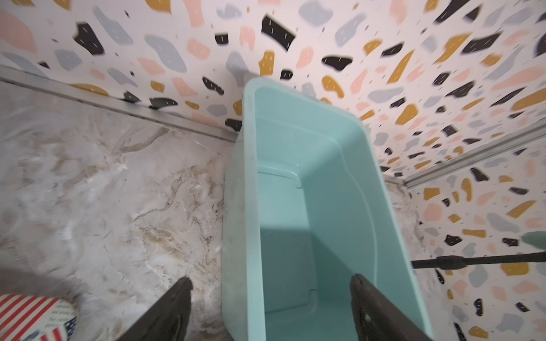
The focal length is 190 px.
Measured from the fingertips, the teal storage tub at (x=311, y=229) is 32.4cm away.
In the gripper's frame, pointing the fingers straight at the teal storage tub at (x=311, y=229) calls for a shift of 8.8cm right and 18.5cm down.
